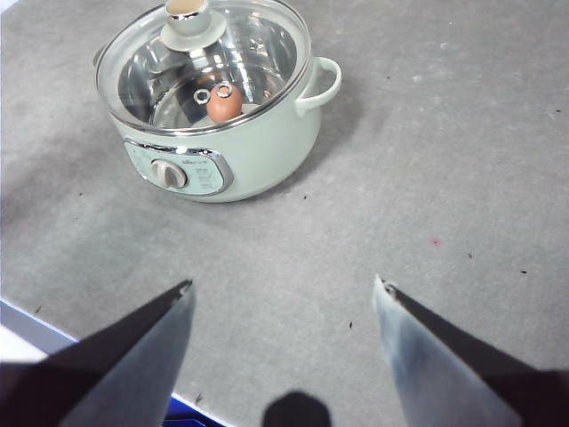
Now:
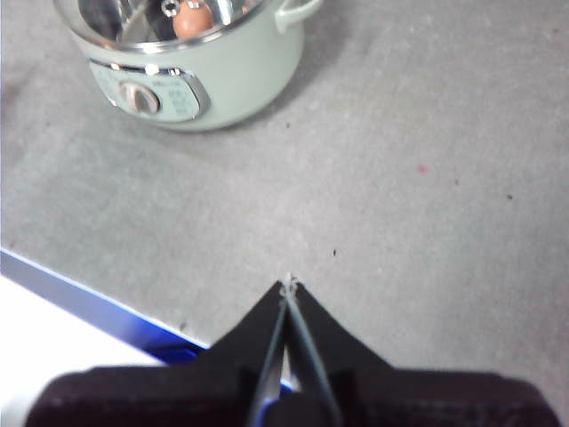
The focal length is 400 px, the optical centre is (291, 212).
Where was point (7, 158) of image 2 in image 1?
[40, 225]
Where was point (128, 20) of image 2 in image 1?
[160, 101]
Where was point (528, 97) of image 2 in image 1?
[536, 173]
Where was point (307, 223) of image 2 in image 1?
[323, 294]
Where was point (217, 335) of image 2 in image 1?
[232, 411]
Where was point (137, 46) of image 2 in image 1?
[169, 130]
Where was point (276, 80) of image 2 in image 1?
[295, 157]
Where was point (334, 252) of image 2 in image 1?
[350, 324]
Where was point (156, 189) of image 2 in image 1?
[178, 258]
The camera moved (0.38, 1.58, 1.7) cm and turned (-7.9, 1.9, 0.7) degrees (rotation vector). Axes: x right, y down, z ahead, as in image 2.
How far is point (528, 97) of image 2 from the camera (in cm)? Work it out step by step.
Match in image 1: (536, 173)
Lens distortion: small
With the camera's turn undone = (536, 173) rotated by (7.9, -1.9, -0.7) degrees = (523, 115)
Disparity in y = 115 − 97 = 18 px
Pixels from centre = 115 − 212 = -97 px
Depth = (focal length × move down − pixels from centre × move ahead) / disparity = (400 × 1.58 − (-97) × 1.7) / 18 = (632 − (-164.9)) / 18 = 796.9 / 18 = 44.3 cm
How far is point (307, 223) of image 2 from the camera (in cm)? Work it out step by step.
Match in image 1: (323, 294)
Lens distortion: small
With the camera's turn undone = (323, 294) rotated by (7.9, -1.9, -0.7) degrees = (310, 237)
Disparity in y = 237 − 223 = 14 px
Pixels from centre = 237 − 212 = 25 px
Depth = (focal length × move down − pixels from centre × move ahead) / disparity = (400 × 1.58 − 25 × 1.7) / 14 = (632 − 42.5) / 14 = 589.5 / 14 = 42.1 cm
